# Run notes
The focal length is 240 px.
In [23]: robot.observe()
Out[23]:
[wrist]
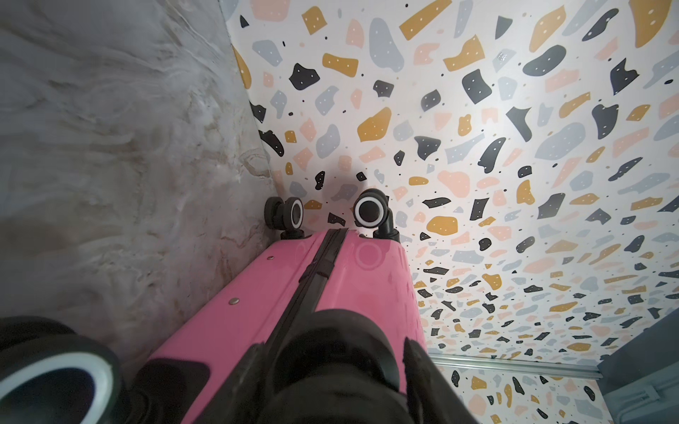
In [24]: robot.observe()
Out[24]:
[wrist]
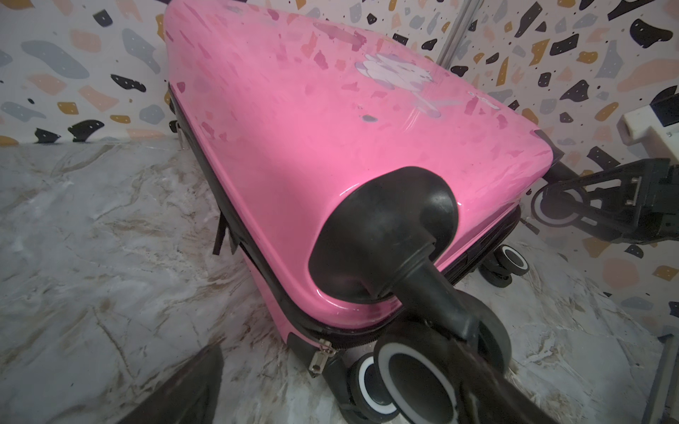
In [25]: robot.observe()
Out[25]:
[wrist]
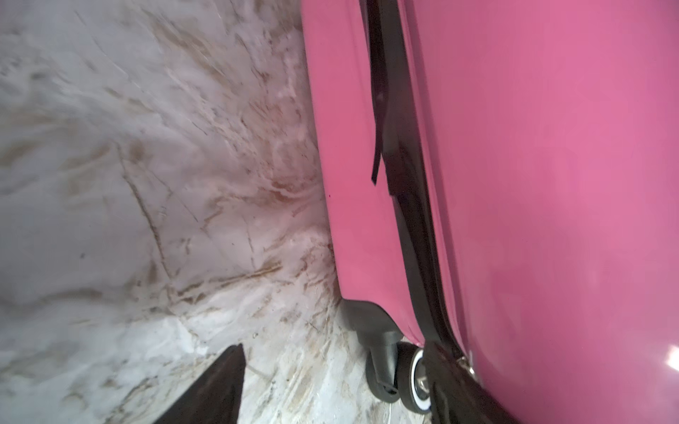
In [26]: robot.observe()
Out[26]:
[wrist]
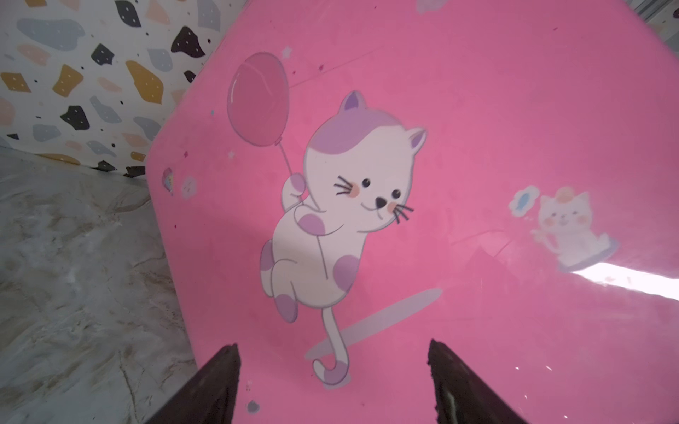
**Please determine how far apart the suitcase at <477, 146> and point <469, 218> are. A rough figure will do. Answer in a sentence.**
I get 4cm.

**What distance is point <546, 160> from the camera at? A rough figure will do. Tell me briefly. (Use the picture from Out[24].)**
Looks like 26cm.

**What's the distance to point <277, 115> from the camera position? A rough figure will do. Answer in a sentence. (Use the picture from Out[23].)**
The depth is 38cm.

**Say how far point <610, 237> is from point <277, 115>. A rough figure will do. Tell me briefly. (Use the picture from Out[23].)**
About 65cm, straight-line.

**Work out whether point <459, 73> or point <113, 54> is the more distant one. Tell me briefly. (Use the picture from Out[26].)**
Looks like point <113, 54>.

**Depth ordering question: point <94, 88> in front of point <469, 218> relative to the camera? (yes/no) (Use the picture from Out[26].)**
no

